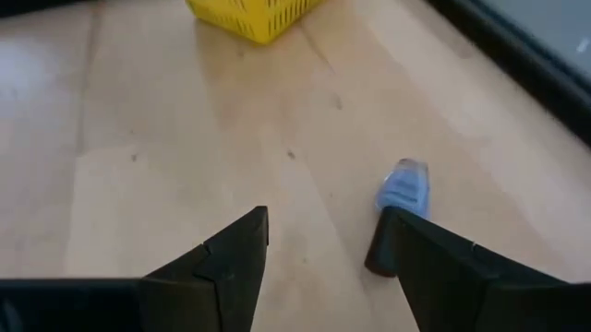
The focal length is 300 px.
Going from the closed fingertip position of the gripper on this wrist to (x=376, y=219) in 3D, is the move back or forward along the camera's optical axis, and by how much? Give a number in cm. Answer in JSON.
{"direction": "forward", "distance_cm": 3.8}

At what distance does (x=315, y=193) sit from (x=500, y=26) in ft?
0.607

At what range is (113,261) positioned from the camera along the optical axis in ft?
0.467

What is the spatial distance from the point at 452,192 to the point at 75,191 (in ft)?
0.674

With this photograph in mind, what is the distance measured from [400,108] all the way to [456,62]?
6.3 centimetres

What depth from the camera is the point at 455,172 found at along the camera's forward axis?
0.159m

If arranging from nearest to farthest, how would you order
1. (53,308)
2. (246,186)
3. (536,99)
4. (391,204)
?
(53,308), (391,204), (246,186), (536,99)

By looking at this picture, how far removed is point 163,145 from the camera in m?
0.179

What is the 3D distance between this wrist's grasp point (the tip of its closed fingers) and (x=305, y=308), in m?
0.047

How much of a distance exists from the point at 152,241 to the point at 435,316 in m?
0.130

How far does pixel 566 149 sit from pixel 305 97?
6.00 inches

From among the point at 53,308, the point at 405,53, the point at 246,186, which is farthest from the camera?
the point at 405,53

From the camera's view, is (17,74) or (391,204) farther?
(17,74)

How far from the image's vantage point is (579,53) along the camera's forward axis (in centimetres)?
18.0

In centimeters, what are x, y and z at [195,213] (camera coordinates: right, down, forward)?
(-5.3, 2.4, 15.4)

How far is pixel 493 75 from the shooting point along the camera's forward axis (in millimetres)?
197

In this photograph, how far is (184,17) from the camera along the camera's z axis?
25.2 centimetres

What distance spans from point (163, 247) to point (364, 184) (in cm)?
10.6

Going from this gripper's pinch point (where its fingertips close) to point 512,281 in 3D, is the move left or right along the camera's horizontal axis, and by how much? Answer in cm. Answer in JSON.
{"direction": "right", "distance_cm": 3.0}

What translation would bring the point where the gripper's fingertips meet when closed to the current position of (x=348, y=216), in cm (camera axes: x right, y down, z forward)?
(1.5, 0.6, 4.0)

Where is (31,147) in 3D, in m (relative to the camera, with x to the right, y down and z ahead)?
(-0.167, -0.012, 0.184)

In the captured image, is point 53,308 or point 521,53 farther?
point 521,53

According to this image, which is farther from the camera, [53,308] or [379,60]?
[379,60]

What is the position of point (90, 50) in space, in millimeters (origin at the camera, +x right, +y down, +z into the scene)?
(-165, -94, 234)

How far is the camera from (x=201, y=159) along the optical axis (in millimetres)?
172

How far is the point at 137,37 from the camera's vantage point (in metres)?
0.240

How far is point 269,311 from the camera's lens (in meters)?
0.128
